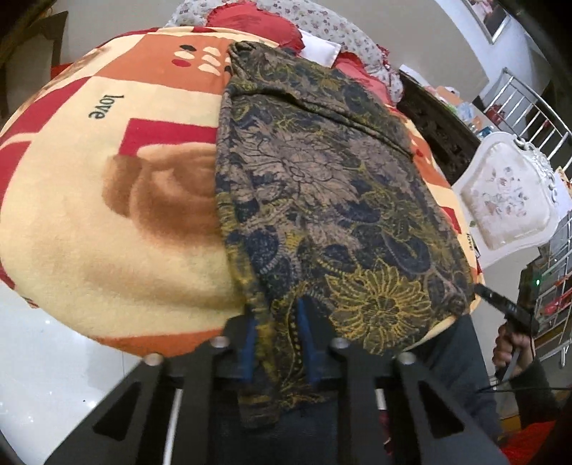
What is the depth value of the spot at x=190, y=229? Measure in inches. 4.7 in
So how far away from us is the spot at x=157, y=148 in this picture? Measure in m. 0.141 m
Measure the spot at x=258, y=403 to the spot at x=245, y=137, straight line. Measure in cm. 20.2 cm
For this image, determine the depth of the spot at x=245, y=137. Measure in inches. 7.2 in
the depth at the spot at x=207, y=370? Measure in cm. 6.1 cm
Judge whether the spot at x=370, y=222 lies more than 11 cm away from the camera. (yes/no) yes
